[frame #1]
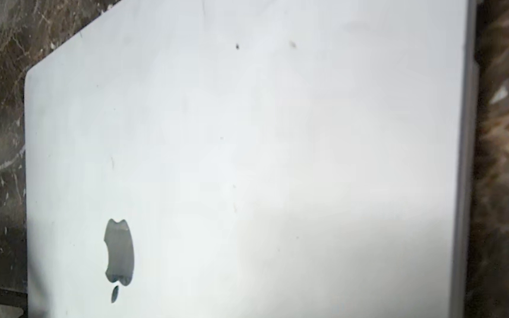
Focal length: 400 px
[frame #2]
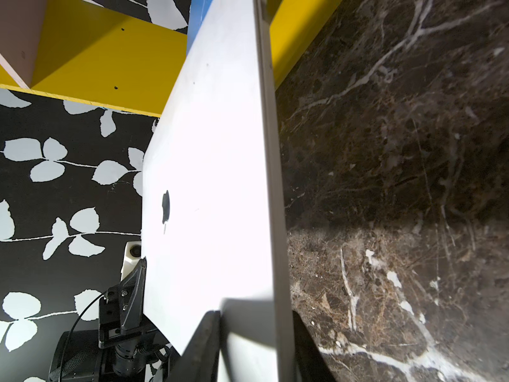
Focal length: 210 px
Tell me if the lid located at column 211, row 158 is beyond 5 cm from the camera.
Yes.
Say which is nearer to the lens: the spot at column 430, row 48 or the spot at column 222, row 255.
The spot at column 222, row 255.
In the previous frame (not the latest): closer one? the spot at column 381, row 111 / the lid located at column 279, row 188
The spot at column 381, row 111.
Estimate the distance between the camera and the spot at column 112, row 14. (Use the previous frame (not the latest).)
22.4 cm.
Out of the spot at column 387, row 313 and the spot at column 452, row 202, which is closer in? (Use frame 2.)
The spot at column 452, row 202.
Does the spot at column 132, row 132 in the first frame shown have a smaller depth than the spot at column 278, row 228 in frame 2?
No.
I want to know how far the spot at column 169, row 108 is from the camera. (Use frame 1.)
17.1 cm.
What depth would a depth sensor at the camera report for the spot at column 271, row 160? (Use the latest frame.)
7.2 cm.
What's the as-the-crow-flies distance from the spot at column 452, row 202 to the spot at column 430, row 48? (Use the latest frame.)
10.6 cm.
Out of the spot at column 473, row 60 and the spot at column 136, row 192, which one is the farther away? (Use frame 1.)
The spot at column 136, row 192.
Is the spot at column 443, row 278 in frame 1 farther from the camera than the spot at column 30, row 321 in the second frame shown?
No.
